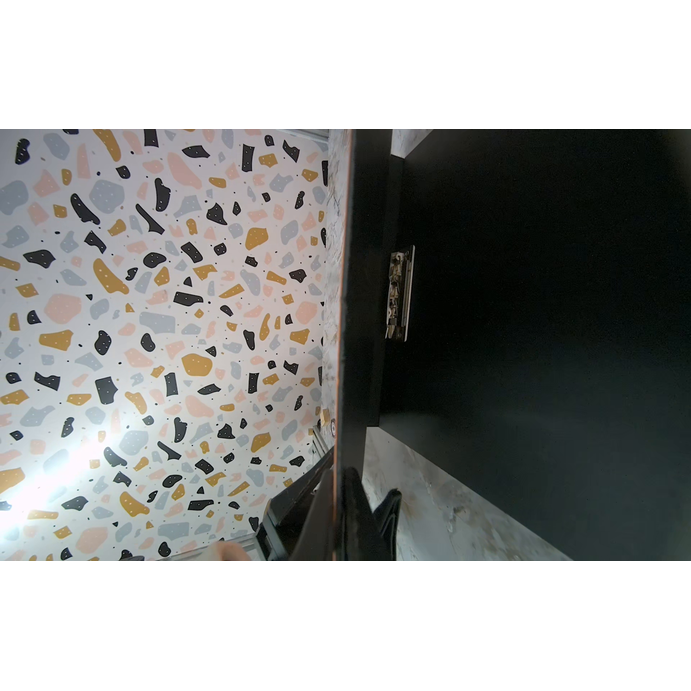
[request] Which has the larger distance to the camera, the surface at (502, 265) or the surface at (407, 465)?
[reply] The surface at (407, 465)
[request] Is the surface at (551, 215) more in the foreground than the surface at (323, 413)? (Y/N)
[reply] Y
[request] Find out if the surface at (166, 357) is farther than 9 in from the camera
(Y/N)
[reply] Y
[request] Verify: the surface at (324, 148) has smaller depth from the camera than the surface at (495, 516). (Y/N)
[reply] N
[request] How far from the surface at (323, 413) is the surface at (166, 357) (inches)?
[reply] 15.5 in
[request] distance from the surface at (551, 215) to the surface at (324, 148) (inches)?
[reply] 24.3 in
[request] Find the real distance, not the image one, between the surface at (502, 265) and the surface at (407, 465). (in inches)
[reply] 9.0 in
